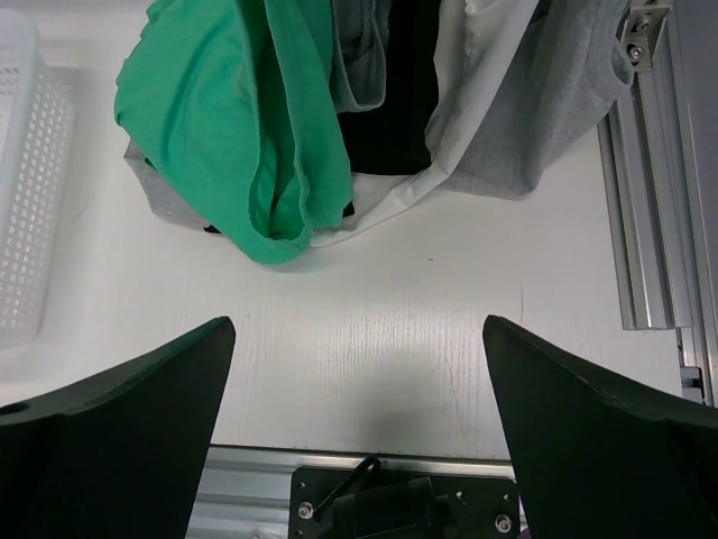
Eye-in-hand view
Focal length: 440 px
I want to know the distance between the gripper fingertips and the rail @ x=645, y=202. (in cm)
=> Approx. 36.3 centimetres.
